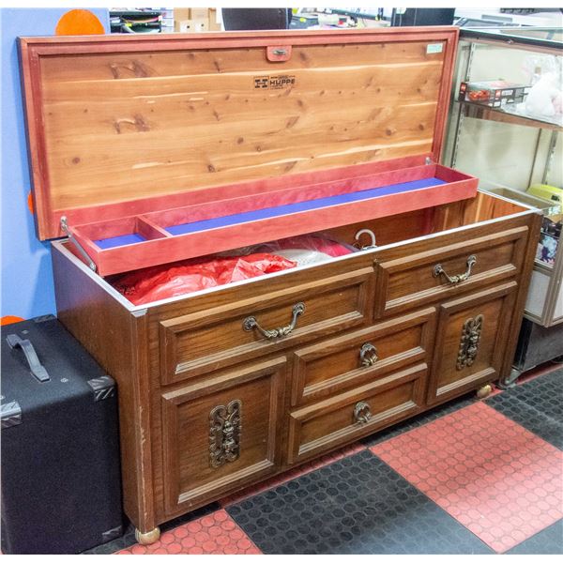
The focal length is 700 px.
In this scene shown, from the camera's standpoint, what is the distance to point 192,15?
214 inches

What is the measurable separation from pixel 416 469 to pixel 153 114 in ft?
4.38

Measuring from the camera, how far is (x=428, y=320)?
2248 mm

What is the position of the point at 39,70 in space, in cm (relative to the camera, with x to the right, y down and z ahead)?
(-58, -51, 169)

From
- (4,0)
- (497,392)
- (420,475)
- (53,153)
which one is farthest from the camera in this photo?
(497,392)

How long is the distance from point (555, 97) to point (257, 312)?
1.56m

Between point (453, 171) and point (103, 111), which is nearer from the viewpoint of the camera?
point (103, 111)

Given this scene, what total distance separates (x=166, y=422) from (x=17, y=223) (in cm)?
66

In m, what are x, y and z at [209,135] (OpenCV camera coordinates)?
(-0.21, -0.43, 2.07)

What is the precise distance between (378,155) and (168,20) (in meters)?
3.81

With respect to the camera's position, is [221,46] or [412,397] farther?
[412,397]

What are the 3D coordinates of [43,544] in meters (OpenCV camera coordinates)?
(-0.60, 0.66, 1.75)

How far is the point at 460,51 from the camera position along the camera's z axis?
8.61ft

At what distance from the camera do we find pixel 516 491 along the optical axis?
2143mm

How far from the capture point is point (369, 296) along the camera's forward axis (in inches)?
80.8

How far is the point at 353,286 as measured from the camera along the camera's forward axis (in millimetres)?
2018

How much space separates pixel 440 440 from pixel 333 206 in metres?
0.88

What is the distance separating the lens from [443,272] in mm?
2213

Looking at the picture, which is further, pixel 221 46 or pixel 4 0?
pixel 221 46

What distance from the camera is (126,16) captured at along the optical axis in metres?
5.08

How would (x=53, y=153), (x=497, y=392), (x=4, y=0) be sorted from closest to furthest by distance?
(x=4, y=0) → (x=53, y=153) → (x=497, y=392)

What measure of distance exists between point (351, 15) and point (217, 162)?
260 centimetres

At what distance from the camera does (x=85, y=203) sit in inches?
75.0
